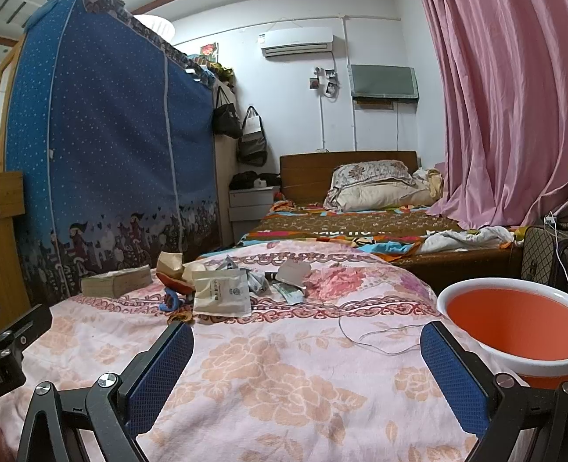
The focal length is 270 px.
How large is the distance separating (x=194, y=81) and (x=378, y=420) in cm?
199.7

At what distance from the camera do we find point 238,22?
8.233ft

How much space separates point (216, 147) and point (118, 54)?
130.4cm

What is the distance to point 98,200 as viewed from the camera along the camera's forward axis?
839 millimetres

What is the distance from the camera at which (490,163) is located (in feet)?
3.502

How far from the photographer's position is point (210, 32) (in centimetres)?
257.9

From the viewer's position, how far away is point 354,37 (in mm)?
2382

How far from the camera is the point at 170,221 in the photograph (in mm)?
1326

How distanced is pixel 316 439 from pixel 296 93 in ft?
9.649

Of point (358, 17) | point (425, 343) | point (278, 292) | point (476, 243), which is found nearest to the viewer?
point (425, 343)

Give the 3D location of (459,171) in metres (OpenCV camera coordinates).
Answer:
(1.093, -0.388, 1.412)

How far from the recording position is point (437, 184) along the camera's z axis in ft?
6.506

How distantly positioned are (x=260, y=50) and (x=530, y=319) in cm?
321.5

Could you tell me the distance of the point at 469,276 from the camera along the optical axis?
2.402ft

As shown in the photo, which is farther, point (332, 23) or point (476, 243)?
point (332, 23)

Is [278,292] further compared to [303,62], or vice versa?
[303,62]

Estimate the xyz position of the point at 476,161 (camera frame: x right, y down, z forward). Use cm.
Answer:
(100.2, -38.3, 112.3)

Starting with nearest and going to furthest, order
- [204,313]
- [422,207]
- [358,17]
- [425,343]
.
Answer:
[425,343], [204,313], [422,207], [358,17]

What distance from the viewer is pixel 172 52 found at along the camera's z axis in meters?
1.305

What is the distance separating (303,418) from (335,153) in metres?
2.647

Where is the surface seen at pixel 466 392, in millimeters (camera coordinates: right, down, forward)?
(54, 48, 57)

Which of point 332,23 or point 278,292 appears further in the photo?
point 332,23

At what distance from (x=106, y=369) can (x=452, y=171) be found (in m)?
1.866
